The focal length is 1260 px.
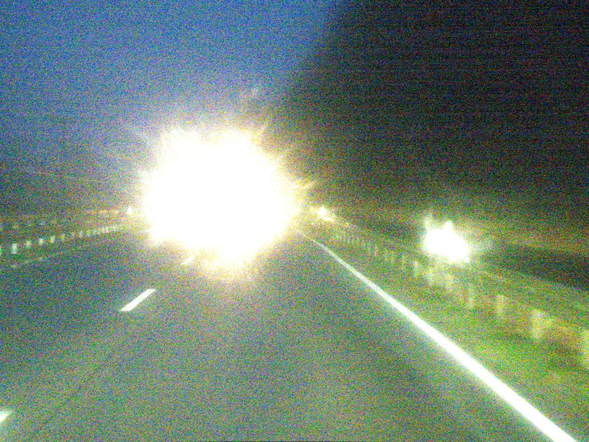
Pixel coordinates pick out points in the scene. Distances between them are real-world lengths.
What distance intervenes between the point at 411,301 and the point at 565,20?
931 cm

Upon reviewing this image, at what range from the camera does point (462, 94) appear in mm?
41550

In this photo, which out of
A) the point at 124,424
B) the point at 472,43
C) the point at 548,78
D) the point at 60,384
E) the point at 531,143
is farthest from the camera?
the point at 472,43

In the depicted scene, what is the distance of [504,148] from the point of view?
3154cm

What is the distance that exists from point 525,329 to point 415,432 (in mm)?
6019

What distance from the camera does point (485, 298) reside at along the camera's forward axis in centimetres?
1812

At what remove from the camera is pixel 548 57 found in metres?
28.5

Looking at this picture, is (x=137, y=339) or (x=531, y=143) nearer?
(x=137, y=339)

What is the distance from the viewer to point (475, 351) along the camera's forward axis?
1229cm

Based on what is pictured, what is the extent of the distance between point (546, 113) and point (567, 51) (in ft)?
12.2

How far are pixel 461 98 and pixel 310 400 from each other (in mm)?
36765

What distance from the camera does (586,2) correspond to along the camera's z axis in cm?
2429

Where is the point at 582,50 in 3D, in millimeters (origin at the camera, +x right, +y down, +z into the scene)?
(5704, -3358, 25041)

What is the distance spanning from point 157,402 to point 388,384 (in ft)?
6.72

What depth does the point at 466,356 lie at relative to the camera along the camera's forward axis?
12102 millimetres

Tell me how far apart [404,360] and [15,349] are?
12.2 ft

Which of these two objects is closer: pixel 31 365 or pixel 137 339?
pixel 31 365

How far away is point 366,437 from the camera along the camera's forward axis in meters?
7.80

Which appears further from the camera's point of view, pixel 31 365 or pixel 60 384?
pixel 31 365

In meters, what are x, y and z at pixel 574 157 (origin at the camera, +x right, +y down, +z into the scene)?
(5.15, -1.16, 23.30)

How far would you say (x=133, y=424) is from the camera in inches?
318

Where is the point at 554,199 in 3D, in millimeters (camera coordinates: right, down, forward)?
(4180, -352, 20337)

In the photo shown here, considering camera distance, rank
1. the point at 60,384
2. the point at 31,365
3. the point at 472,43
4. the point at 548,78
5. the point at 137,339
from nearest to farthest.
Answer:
the point at 60,384
the point at 31,365
the point at 137,339
the point at 548,78
the point at 472,43
